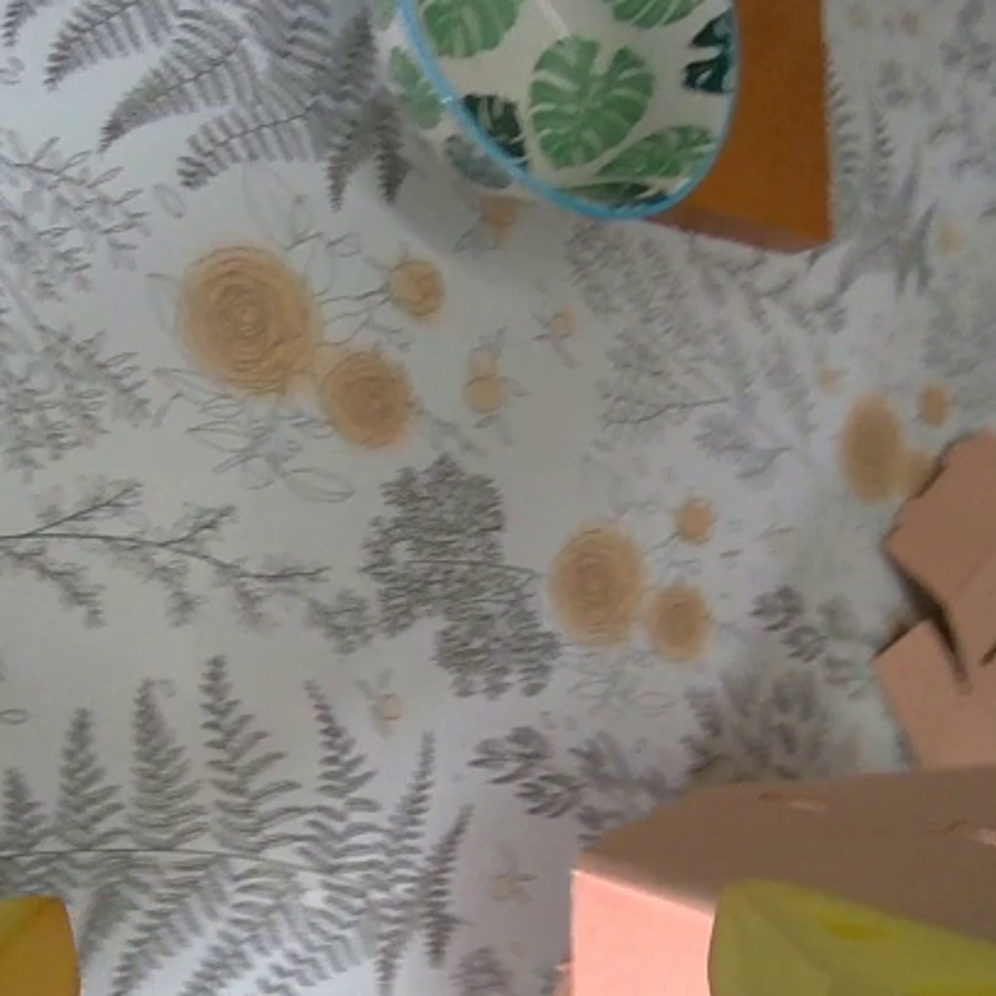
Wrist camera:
Operator: how far left or right do the fingers have to go to be in line with the leaf-patterned bowl at column 588, row 108
Use m.
Robot: 0.065 metres to the right
Operator: Operator question: how far should I jog the arm left/right and up/down to center on the cardboard at column 762, row 196 in m?
Robot: 0.139 metres to the right, 0.050 metres up
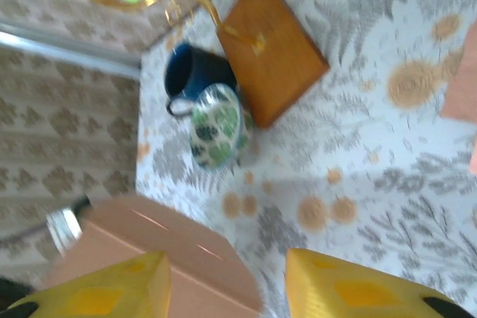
Operator: how far left or right do the fingers have to go to be in line with the blue mug at column 194, row 68
Use m.
Robot: 0.039 metres to the left
Operator: Operator question: how far should I jog the arm left/right and up/down to center on the paper box at column 215, row 299 in m?
Robot: 0.005 metres to the left, 0.065 metres down
